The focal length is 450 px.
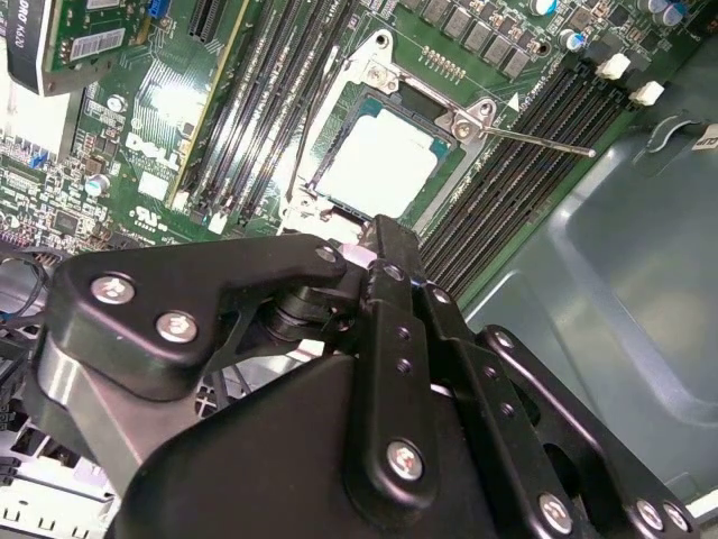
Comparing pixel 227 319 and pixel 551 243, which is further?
pixel 551 243

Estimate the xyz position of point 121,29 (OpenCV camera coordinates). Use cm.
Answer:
(-8.6, -8.6, 16.1)

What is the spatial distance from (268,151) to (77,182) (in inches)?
4.05

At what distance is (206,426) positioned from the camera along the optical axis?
0.208ft

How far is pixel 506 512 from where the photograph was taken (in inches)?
2.71

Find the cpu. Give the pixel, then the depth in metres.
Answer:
(381, 163), 0.212 metres

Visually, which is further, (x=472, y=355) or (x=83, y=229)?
(x=83, y=229)

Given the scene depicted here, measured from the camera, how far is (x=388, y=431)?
0.221ft

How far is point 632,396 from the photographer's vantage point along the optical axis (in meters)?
0.151

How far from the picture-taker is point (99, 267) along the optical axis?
7.3 cm

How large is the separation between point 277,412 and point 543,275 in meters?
0.185

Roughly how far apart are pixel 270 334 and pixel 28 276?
9.47 inches

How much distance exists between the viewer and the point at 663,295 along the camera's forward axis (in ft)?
0.524

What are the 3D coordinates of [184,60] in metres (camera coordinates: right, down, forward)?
(-0.076, -0.091, 0.195)

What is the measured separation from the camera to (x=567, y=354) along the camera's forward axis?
0.186 metres

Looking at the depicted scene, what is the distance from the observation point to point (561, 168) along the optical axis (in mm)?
218

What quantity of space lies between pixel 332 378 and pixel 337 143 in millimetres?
150

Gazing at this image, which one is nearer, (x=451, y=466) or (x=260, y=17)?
(x=451, y=466)
